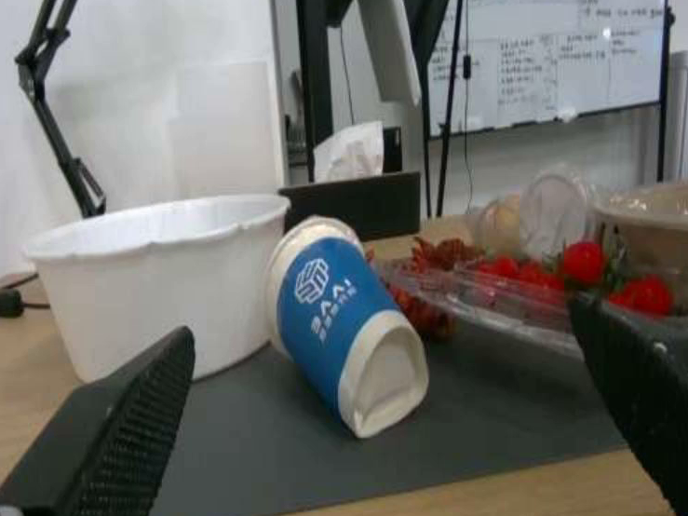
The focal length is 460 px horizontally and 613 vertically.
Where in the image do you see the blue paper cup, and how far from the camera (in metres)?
(348, 332), 0.262 metres

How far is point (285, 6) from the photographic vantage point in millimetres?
2436

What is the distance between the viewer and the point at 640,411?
0.309 feet

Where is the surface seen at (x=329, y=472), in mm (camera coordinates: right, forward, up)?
(-8, 239, -87)

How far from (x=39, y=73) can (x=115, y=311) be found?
46.4 cm

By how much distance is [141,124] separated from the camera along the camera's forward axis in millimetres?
760

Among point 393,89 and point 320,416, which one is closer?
point 320,416

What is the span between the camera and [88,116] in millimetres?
748

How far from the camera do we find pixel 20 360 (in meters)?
0.426

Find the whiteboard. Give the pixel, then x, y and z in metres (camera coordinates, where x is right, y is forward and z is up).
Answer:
(546, 31), at (1.136, 2.585, 0.953)

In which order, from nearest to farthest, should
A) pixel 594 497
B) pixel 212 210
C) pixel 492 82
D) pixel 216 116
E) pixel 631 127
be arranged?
pixel 594 497
pixel 212 210
pixel 216 116
pixel 492 82
pixel 631 127

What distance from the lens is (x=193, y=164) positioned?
0.757 metres

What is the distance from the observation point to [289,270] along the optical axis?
0.312 m

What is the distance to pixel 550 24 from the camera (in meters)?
2.582

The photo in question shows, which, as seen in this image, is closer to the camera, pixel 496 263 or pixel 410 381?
pixel 410 381

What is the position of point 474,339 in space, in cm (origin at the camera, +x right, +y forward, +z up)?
(10.6, 36.5, -5.0)

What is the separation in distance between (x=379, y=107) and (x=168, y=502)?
8.586 feet

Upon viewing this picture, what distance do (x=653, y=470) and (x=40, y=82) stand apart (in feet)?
2.562

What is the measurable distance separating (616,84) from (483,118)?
831 mm
